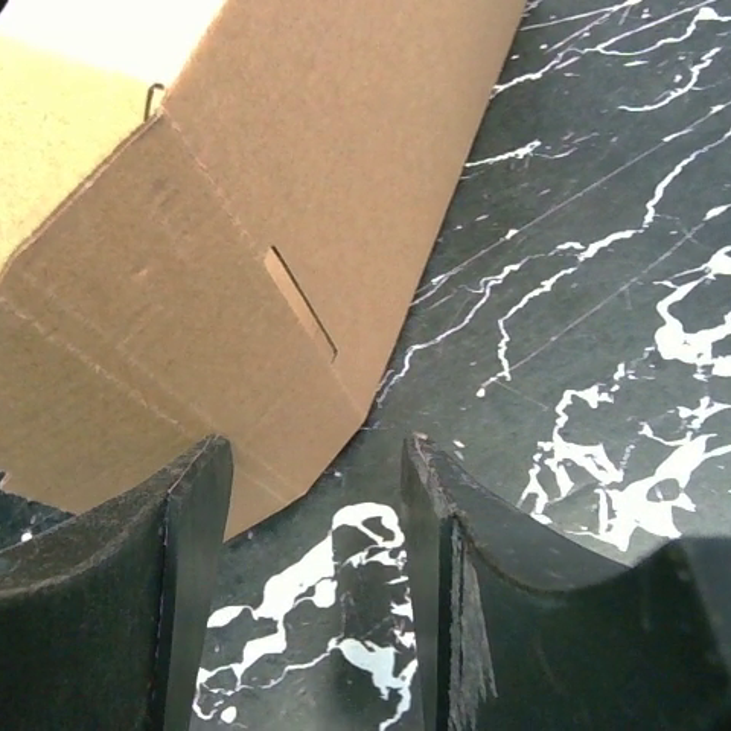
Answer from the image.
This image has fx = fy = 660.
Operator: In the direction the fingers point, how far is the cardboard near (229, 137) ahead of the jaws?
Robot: 27 mm
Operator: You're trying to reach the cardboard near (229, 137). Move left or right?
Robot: Left
